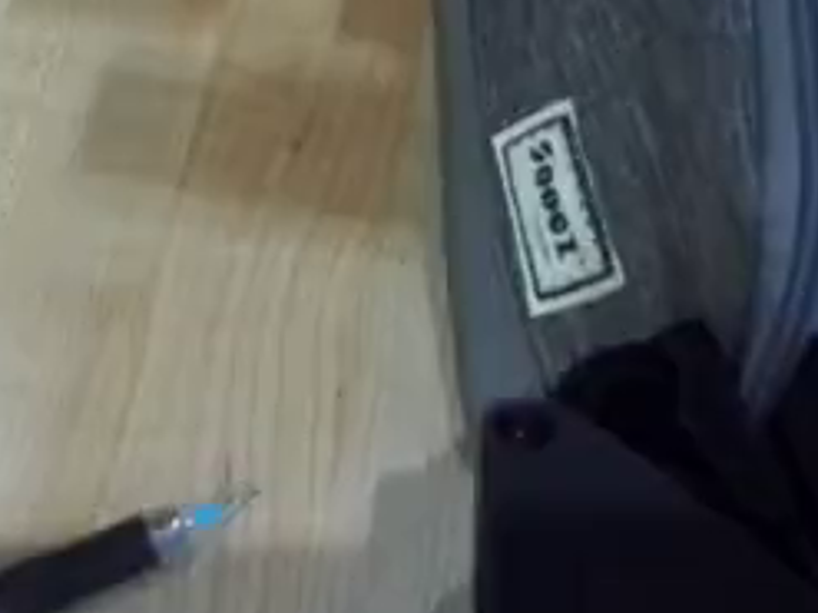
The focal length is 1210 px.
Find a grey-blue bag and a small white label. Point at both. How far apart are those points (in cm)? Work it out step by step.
Grey-blue bag: pixel (627, 87), depth ≈ 20.9 cm
Small white label: pixel (544, 210), depth ≈ 22.3 cm
Gap in the image plane ≈ 2.4 cm
Depth gap = 22.3 − 20.9 = 1.4 cm
Straight-line distance = √(gap in the image plane² + depth gap²) = √(2.4² + 1.4²) = 2.8 cm
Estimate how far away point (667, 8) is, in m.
0.202
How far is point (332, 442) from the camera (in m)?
0.248
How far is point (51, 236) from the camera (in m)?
0.252
